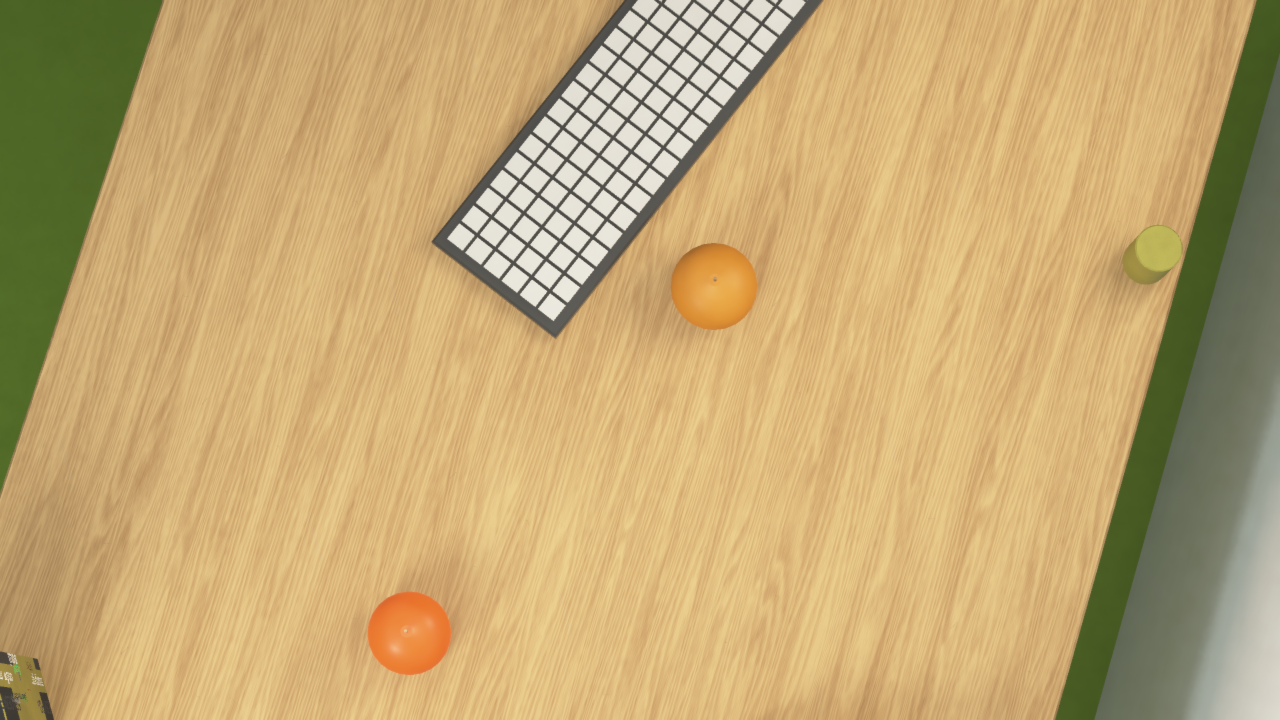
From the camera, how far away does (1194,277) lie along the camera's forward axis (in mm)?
3171

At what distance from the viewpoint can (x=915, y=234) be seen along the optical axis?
8.312ft

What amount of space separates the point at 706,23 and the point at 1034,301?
1.168 feet

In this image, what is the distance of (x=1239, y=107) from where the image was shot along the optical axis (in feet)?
10.484

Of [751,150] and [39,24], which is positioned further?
[39,24]

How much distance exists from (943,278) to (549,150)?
1.123 feet

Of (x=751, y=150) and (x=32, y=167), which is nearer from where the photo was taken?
(x=751, y=150)

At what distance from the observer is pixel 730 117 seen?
8.332 feet

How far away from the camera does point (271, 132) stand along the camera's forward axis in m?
2.545

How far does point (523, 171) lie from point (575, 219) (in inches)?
2.31

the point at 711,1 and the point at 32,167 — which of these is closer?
the point at 711,1

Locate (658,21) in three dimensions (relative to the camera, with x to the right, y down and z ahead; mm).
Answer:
(15, -281, 2541)

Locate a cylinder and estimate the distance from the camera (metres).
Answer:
[1152, 254], 2.463 metres

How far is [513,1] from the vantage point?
2.560m

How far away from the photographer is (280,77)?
255.2 cm

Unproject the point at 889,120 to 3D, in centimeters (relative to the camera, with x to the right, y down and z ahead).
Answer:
(20.8, -19.9, 254.6)

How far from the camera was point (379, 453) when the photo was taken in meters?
2.509

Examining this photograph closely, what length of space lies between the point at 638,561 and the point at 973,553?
273mm
